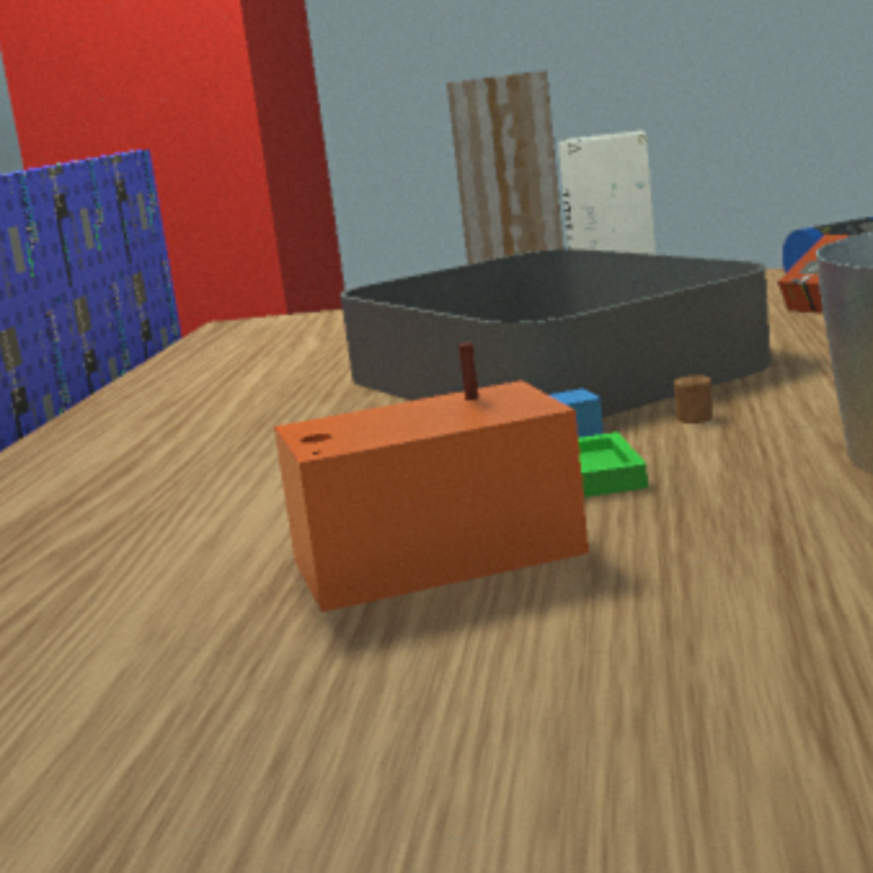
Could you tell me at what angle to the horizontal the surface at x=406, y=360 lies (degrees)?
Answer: 90
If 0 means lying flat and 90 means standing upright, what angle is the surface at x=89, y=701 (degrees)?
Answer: 0
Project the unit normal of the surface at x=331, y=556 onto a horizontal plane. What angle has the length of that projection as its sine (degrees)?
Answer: 90
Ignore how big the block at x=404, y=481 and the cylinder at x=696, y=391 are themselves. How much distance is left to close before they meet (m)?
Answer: 0.184
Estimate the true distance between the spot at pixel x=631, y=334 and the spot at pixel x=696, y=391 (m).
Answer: 0.075
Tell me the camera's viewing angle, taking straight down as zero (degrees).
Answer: 75
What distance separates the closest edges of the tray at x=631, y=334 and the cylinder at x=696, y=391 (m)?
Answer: 0.045
